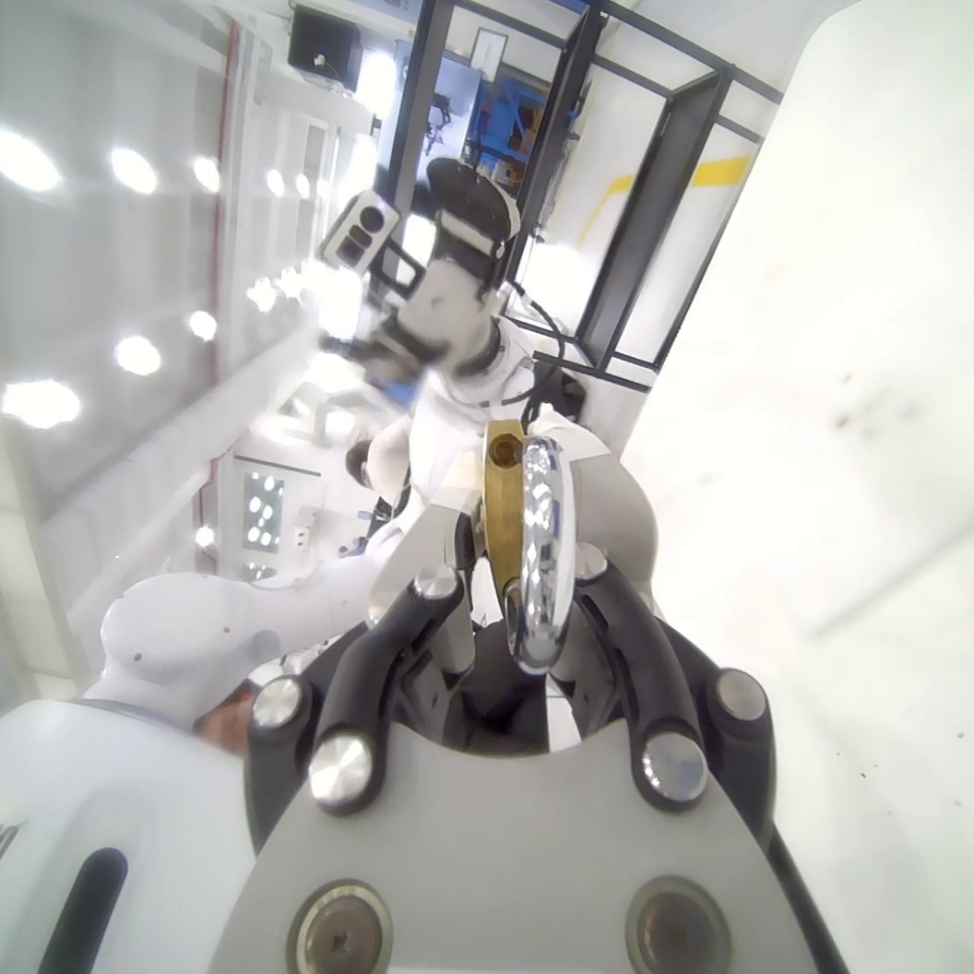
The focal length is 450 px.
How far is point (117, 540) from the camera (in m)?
3.82
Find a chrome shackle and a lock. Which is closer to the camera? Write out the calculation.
Chrome shackle: at (543, 542), depth ≈ 8.1 cm
Lock: at (500, 504), depth ≈ 10.2 cm
Comparison: 8.1 < 10.2
Closer to the camera: chrome shackle
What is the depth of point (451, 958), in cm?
4.2
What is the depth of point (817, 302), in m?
0.35
